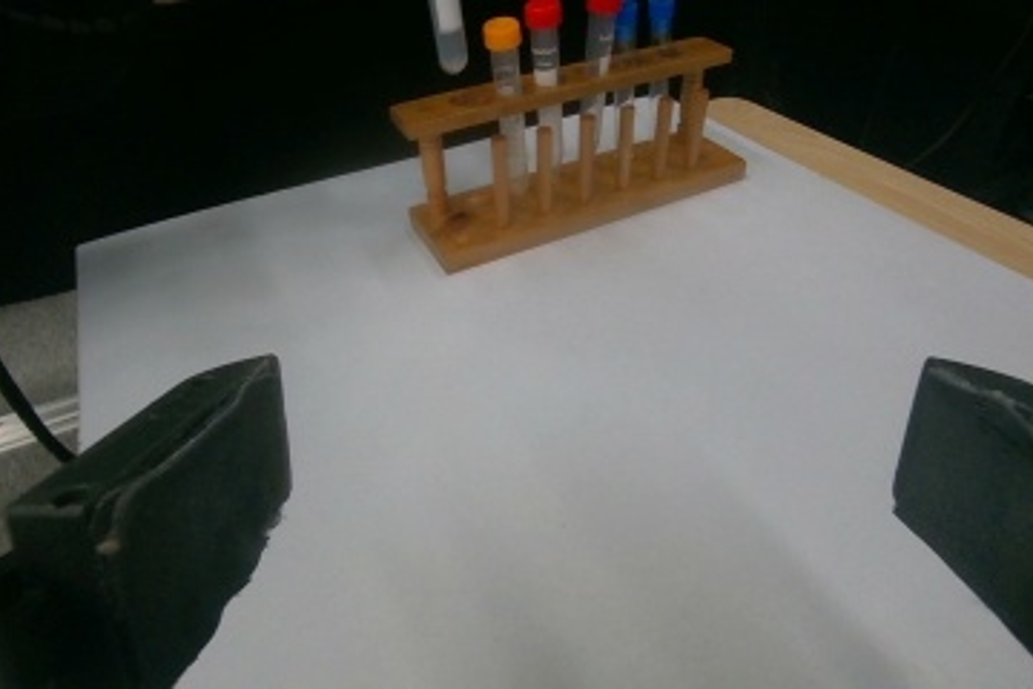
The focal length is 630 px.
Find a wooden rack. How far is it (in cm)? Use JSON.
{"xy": [483, 222], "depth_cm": 40.6}
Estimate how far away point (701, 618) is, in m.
0.224
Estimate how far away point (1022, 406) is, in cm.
7.1
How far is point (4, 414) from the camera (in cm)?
120.3
